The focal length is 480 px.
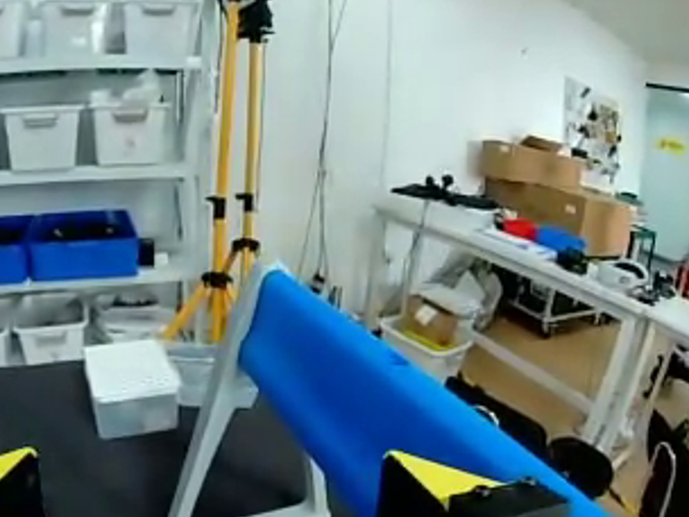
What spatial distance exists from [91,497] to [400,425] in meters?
0.379

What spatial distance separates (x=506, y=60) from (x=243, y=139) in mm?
2201

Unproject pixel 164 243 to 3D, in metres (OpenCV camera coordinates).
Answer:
(-0.859, -0.077, 2.181)

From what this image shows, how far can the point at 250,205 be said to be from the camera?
2.008 m

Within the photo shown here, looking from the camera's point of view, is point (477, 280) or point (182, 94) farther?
point (477, 280)

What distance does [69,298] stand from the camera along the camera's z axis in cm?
191.4

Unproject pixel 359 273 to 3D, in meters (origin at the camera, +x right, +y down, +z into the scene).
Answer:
(0.094, 0.090, 3.011)

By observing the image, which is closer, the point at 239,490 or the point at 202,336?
the point at 239,490

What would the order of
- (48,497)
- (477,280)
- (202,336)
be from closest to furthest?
1. (48,497)
2. (202,336)
3. (477,280)

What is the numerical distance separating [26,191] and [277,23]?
1540mm

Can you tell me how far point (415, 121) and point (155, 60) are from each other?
5.937 ft

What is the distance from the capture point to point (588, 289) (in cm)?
155.6

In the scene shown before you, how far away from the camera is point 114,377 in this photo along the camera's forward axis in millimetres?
508

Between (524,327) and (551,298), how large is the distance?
33.5cm

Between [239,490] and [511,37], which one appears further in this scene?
[511,37]

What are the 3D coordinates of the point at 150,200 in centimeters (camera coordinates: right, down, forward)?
(-92.8, -29.2, 217.6)

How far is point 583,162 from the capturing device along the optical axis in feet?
11.962

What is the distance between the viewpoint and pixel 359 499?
0.631 ft

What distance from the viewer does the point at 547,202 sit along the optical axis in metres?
2.956

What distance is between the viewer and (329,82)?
255.6cm

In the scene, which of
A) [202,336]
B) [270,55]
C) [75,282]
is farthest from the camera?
[270,55]

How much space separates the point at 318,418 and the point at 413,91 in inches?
115.05

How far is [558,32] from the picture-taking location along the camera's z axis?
3570 mm
